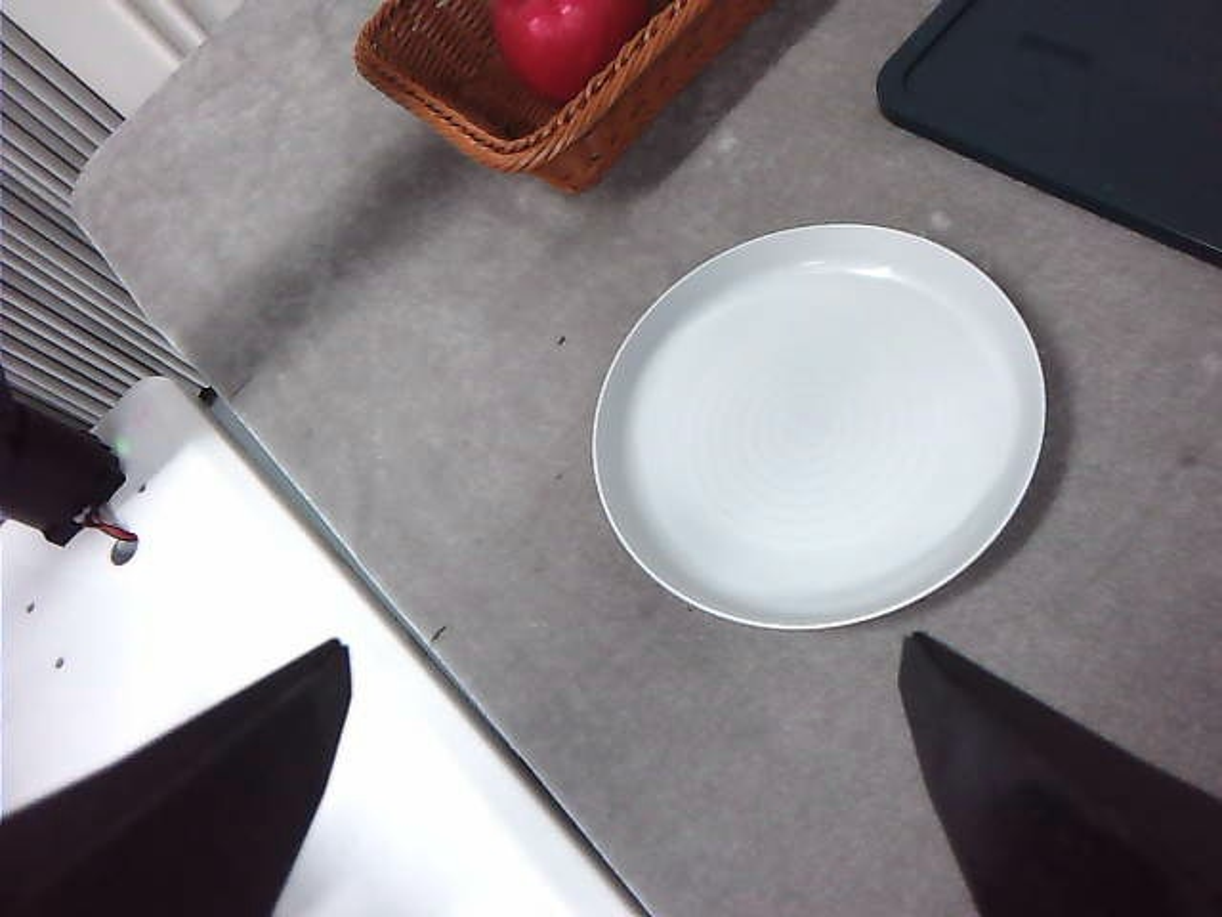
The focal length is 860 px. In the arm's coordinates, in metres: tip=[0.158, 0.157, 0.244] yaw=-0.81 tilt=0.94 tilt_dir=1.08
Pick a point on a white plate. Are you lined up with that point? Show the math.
White plate: at (821, 423)
Spot straight below the gripper: (871, 829)
Gap right in the picture ≈ 0.002 m
Gap up in the picture ≈ 0.159 m
Picture right, in the arm's axes = (cos(yaw), sin(yaw)) = (cos(-0.81), sin(-0.81)) = (0.689, -0.724)
Picture up, in the arm's axes = (-sin(yaw), cos(yaw)) = (0.724, 0.689)
Move = gap right × picture right + gap up × picture up = 0.002 × (0.689, -0.724) + 0.159 × (0.724, 0.689) = (0.116, 0.108) m
Goal = tip + move = (0.158, 0.157) + (0.116, 0.108) = (0.274, 0.265) m
Length of the move = √(0.116² + 0.108²) = 0.158 m
Lined up (within 0.02 m)? 0.158 ≥ 0.02, so no
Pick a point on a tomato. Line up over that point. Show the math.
Tomato: at (566, 35)
Spot straight below the gripper: (871, 829)
Gap right in the picture ≈ -0.096 m
Gap up in the picture ≈ 0.375 m
Picture right, in the arm's axes = (cos(yaw), sin(yaw)) = (cos(-0.81), sin(-0.81)) = (0.689, -0.724)
Picture up, in the arm's axes = (-sin(yaw), cos(yaw)) = (0.724, 0.689)
Move = gap right × picture right + gap up × picture up = -0.096 × (0.689, -0.724) + 0.375 × (0.724, 0.689) = (0.205, 0.328) m
Goal = tip + move = (0.158, 0.157) + (0.205, 0.328) = (0.363, 0.485) m
Length of the move = √(0.205² + 0.328²) = 0.387 m
Lined up before moving (within 0.02 m)? 0.387 ≥ 0.02, so no
